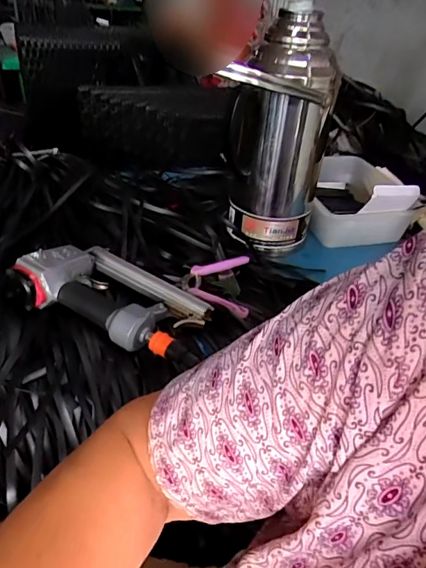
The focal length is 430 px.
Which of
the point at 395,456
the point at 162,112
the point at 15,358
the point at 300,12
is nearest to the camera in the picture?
the point at 395,456

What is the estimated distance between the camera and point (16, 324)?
536 mm

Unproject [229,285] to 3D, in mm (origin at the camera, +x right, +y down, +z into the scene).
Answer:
(25, 2, 666)

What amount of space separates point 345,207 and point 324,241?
0.348ft

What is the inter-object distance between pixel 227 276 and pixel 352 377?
0.492 metres

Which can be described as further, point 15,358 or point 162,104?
point 162,104

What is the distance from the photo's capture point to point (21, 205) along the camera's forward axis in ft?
2.367

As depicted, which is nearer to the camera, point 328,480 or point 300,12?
point 328,480

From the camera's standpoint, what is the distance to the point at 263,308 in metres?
0.625

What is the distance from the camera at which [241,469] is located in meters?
0.246

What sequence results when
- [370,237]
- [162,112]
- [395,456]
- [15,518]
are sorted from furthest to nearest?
[162,112] > [370,237] > [15,518] > [395,456]

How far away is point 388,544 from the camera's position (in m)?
0.185

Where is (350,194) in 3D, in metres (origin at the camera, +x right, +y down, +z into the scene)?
(0.294, -0.190, 0.912)

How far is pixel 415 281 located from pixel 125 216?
64.0 centimetres

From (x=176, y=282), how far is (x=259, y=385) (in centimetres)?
43.4

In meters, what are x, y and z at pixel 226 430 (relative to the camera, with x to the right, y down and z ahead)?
(0.008, 0.084, 0.245)

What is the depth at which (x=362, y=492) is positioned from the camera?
0.195m

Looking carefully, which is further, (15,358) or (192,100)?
(192,100)

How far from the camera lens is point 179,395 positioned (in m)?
0.279

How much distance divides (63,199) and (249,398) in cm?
61.6

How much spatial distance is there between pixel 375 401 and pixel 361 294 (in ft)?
0.165

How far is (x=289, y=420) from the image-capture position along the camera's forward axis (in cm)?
22.2

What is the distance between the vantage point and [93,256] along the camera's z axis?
24.99 inches
